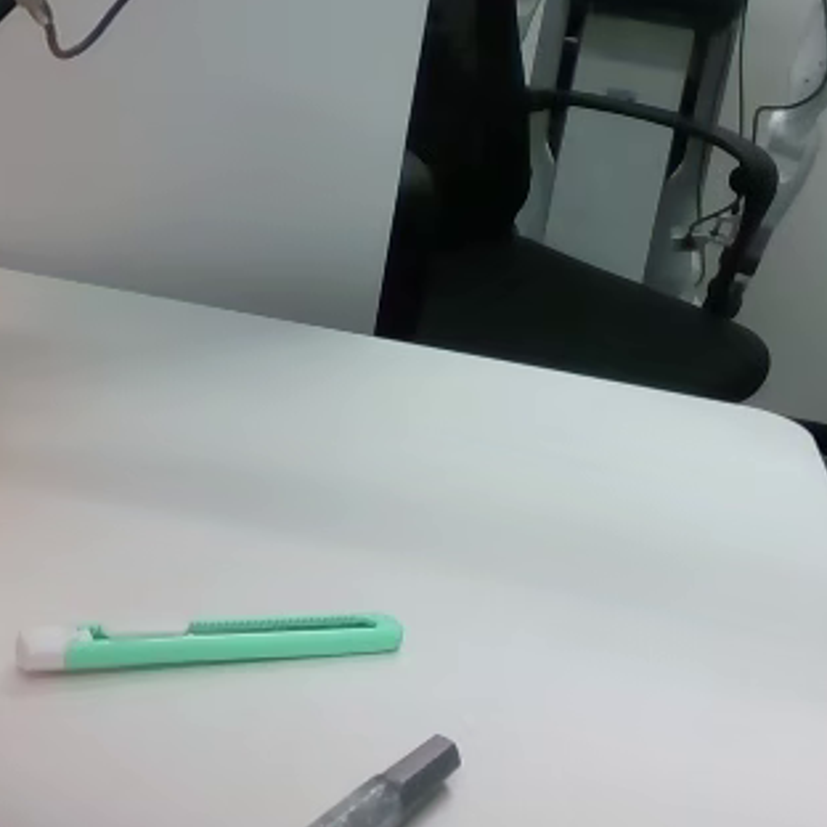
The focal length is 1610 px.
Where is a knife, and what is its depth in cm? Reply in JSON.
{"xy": [210, 637], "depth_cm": 50.7}
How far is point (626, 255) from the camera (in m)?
2.72
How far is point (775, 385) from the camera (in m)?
2.92
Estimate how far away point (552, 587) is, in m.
0.59
